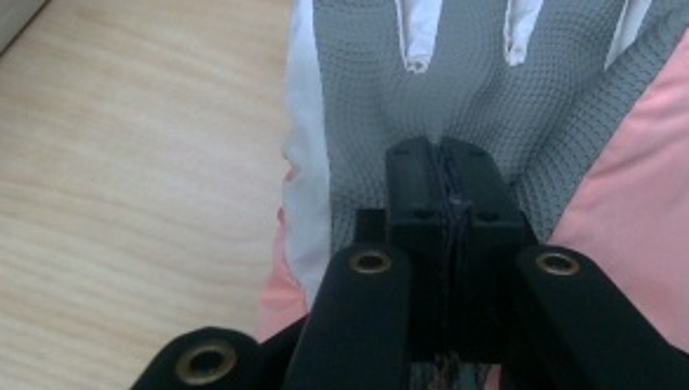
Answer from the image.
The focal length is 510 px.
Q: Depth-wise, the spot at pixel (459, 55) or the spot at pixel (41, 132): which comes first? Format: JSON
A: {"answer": "spot at pixel (459, 55)"}
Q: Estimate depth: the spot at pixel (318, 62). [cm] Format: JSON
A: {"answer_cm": 12.8}
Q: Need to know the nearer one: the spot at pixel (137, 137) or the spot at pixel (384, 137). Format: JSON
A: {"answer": "spot at pixel (384, 137)"}
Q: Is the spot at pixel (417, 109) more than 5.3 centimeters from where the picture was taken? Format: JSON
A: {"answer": true}
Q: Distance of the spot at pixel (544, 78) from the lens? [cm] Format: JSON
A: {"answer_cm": 13.1}
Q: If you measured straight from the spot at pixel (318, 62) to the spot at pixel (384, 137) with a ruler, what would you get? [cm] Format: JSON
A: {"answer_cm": 2.5}
